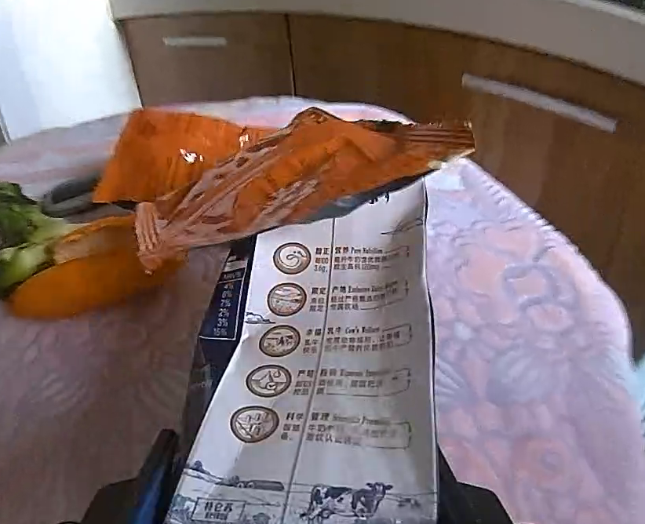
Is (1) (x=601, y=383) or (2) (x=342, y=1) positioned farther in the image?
(2) (x=342, y=1)

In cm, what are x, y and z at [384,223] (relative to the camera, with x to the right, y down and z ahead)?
(1.9, -1.2, 14.7)

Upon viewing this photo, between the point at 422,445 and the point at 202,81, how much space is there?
0.692 m

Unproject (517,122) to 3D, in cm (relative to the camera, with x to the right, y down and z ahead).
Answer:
(17.7, -13.1, 40.4)

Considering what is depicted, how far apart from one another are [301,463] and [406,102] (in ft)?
1.463

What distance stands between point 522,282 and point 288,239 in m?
0.136

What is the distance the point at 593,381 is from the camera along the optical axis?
181mm

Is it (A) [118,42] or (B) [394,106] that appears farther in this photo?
(A) [118,42]

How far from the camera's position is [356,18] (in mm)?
453

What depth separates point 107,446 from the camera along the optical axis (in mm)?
164

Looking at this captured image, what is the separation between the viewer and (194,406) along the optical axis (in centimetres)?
10.8

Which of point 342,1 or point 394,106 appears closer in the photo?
point 342,1

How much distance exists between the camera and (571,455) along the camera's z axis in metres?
0.155

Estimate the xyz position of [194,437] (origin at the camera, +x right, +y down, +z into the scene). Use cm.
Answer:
(-2.9, 3.9, 10.1)

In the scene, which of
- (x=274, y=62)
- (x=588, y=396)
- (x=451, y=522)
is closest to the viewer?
(x=451, y=522)

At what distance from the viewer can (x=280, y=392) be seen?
0.109 m

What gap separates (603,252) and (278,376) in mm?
405

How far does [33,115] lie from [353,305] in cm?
76.7

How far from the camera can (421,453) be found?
0.092 meters

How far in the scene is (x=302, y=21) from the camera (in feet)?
1.640

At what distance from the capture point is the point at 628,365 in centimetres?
19.1

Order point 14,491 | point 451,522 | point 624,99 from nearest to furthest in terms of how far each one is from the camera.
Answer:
point 451,522 < point 14,491 < point 624,99

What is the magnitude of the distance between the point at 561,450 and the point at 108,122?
0.421m
